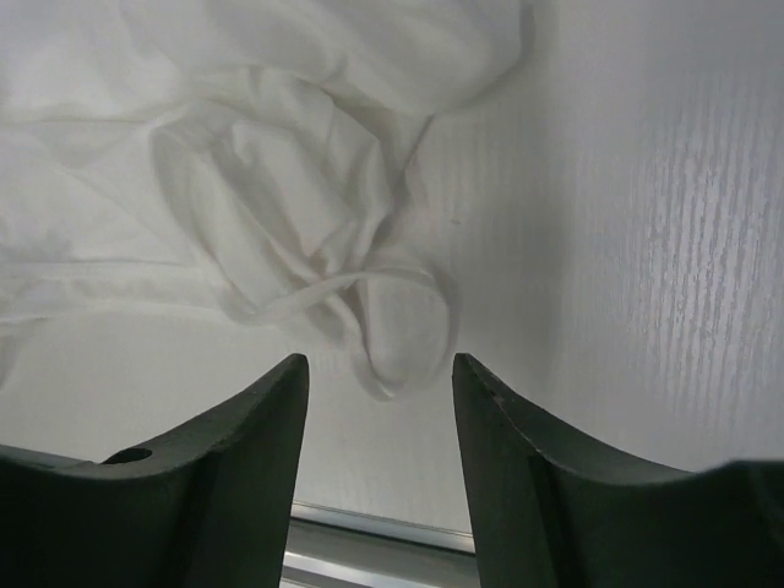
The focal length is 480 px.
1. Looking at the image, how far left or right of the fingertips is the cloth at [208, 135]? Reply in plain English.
Probably 5.6cm to the left.
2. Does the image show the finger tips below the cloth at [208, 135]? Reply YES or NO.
YES.
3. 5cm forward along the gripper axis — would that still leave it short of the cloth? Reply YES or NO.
YES
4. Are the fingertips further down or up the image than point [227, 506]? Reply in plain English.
The fingertips are further up in the image.
